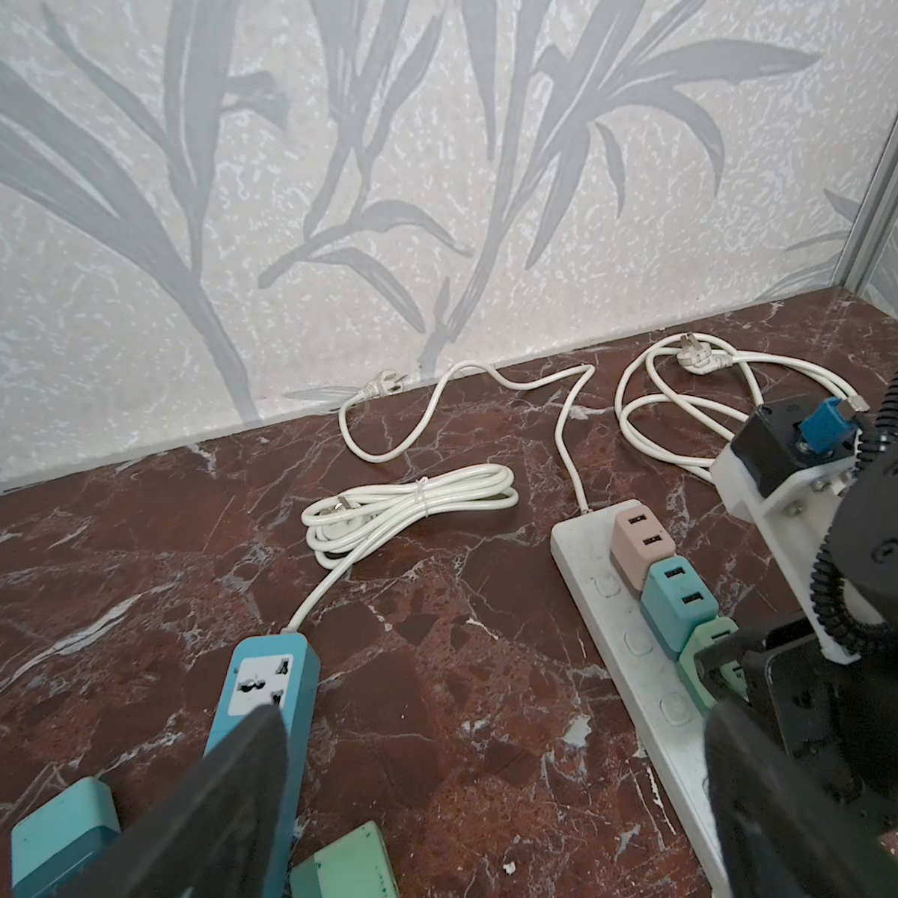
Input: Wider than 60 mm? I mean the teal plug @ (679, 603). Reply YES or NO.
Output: NO.
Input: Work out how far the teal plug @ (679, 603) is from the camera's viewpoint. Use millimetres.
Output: Approximately 295 mm.
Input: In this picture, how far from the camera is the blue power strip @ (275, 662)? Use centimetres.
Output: Approximately 33 cm.
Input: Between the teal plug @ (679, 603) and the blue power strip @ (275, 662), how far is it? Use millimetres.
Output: Approximately 257 mm.
